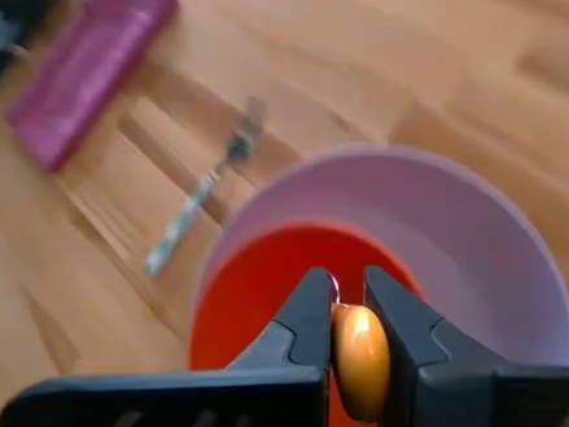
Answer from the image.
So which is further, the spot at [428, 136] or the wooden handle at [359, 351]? the spot at [428, 136]
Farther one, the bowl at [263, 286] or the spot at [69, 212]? the spot at [69, 212]
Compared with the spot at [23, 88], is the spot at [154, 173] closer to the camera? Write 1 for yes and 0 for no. 1
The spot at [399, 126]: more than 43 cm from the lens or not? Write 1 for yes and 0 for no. 0
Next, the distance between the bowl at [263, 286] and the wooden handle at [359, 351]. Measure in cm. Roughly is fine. approximately 20 cm
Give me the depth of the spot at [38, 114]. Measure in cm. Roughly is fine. approximately 50 cm
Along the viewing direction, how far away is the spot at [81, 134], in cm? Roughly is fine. approximately 47 cm
